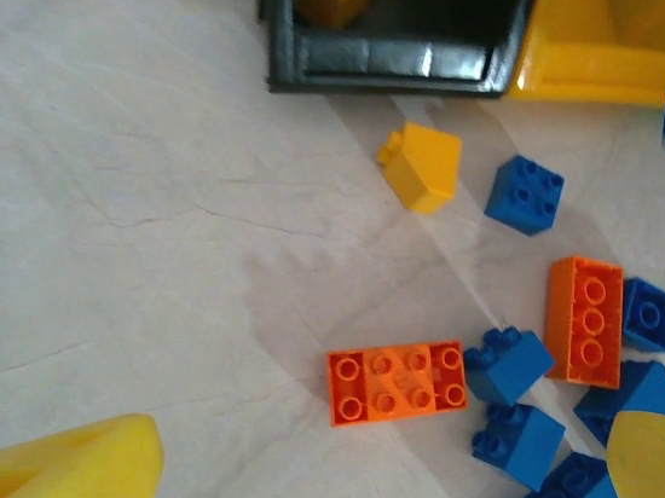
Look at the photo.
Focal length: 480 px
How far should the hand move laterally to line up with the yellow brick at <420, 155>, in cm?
1.8 centimeters right.
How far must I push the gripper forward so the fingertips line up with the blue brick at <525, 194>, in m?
Approx. 0.167 meters.
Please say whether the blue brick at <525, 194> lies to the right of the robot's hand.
Yes.
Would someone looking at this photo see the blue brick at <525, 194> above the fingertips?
Yes.
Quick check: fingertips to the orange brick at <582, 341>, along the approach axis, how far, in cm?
Approx. 12.7 centimeters.
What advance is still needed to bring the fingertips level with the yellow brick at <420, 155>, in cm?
Approx. 15.1 centimeters.
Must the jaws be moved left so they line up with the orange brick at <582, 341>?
No.
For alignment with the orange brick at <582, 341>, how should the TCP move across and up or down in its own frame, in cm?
10.1 centimeters right, then 6.9 centimeters down.
